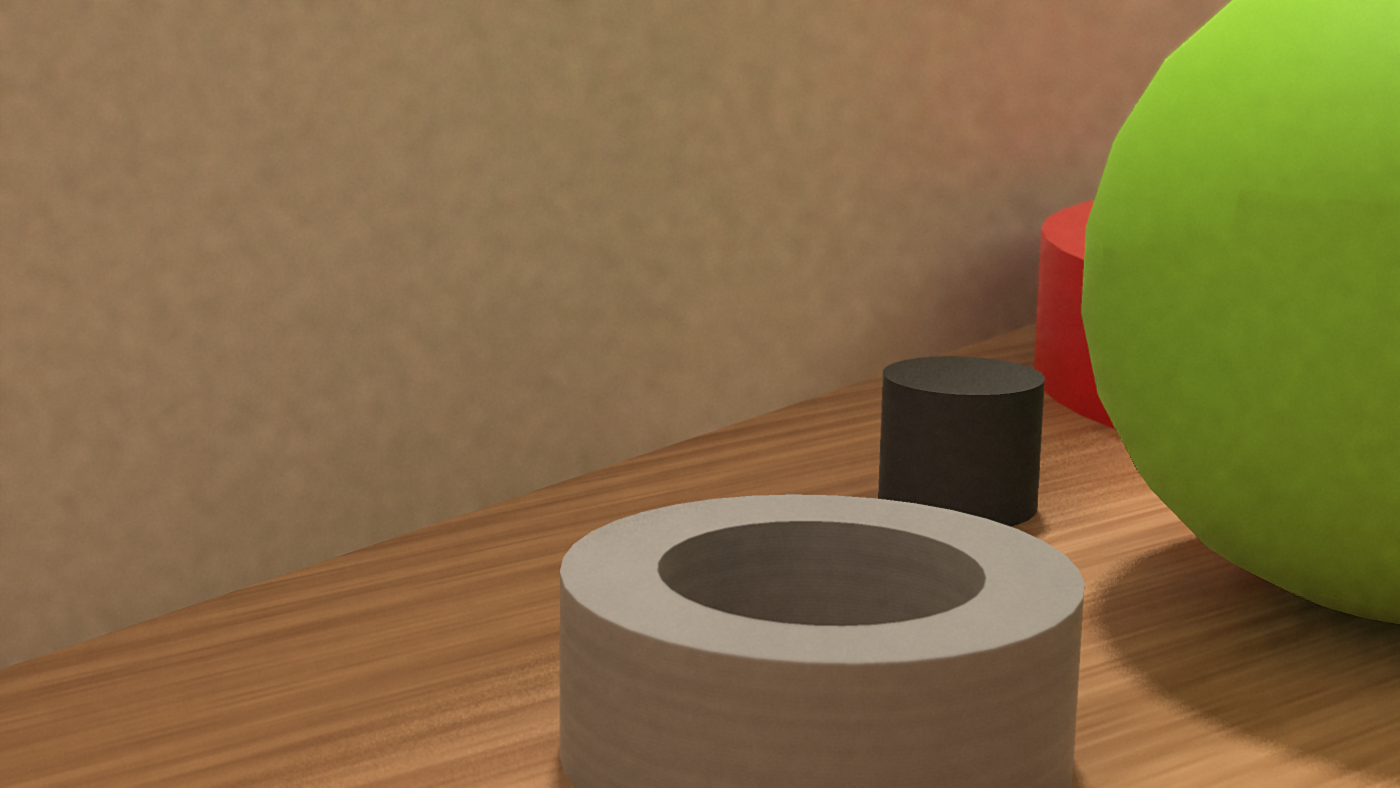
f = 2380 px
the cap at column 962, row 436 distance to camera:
31 centimetres
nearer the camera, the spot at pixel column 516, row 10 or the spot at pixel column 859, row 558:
the spot at pixel column 859, row 558
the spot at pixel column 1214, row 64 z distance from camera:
26 centimetres
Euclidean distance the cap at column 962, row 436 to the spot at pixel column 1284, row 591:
4 centimetres
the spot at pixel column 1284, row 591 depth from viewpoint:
29 centimetres
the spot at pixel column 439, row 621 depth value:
27 centimetres
